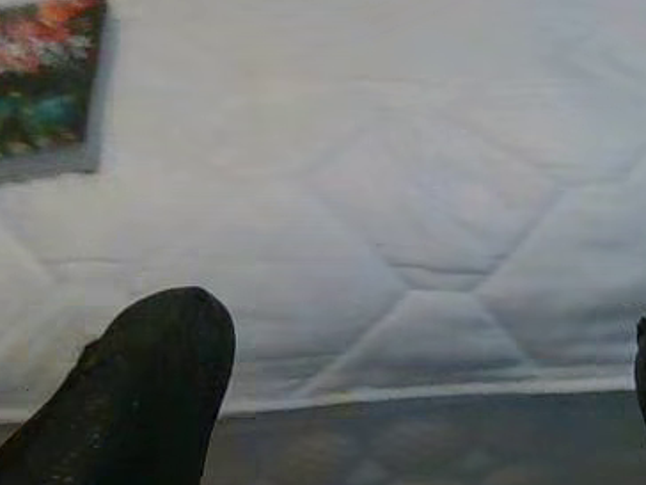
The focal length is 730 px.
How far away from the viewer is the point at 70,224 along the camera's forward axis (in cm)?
41.5

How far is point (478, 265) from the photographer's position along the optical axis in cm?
40.1

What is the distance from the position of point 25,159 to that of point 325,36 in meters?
0.227

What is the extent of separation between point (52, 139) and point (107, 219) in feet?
0.206

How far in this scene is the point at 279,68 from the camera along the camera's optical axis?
509 millimetres

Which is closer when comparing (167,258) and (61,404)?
(61,404)

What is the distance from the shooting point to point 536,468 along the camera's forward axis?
1.513 ft

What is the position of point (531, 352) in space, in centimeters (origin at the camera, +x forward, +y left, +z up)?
(40.6, -11.9, -6.3)

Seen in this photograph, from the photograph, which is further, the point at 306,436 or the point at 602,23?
the point at 602,23

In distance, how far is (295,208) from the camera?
0.415 metres

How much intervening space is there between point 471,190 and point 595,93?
124 mm

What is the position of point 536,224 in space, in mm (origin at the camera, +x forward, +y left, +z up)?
(407, -121, 10)

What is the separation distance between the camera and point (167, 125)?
0.464m

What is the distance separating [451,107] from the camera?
46.4 centimetres

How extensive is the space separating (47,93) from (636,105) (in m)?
0.371

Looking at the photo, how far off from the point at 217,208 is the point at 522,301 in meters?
0.178

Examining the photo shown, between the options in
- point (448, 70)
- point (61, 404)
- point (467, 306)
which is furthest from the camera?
point (448, 70)

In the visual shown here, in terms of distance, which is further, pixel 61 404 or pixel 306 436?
pixel 306 436

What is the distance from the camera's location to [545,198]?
0.413m

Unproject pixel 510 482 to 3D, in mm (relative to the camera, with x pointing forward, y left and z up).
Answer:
(468, -124, -159)

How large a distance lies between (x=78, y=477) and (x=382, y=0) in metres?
0.558

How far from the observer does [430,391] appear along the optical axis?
16.12 inches

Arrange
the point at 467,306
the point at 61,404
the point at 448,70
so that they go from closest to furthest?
1. the point at 61,404
2. the point at 467,306
3. the point at 448,70
